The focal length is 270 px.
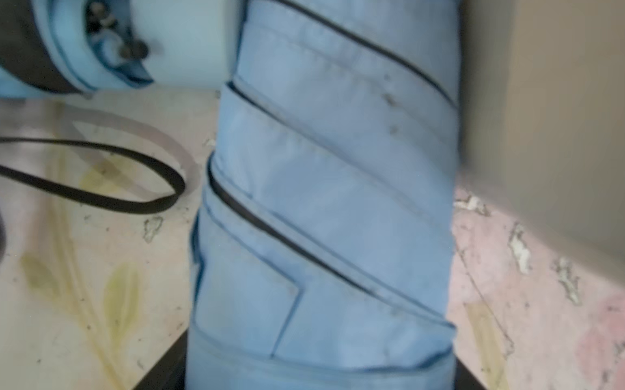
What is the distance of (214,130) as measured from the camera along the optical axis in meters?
0.092

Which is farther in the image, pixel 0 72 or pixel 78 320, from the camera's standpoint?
pixel 78 320

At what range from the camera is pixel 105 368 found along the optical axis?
0.340 ft

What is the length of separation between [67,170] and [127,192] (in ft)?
0.073

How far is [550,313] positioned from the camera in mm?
102

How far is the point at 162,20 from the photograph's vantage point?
0.187 ft

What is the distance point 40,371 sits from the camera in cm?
10.4

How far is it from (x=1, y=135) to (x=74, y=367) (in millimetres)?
83

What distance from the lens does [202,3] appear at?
0.058 metres

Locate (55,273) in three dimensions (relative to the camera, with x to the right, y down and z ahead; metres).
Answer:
(-0.093, 0.026, 0.099)

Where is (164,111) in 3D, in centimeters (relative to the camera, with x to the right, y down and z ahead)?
(-5.1, -2.7, 9.1)

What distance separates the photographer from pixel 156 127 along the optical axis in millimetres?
92

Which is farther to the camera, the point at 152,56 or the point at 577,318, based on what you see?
the point at 577,318

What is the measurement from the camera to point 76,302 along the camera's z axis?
10.0cm

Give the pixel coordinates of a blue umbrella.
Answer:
(323, 190)

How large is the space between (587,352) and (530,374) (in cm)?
2.1

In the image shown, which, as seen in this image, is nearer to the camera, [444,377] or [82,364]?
[444,377]

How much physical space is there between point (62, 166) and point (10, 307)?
0.053 m
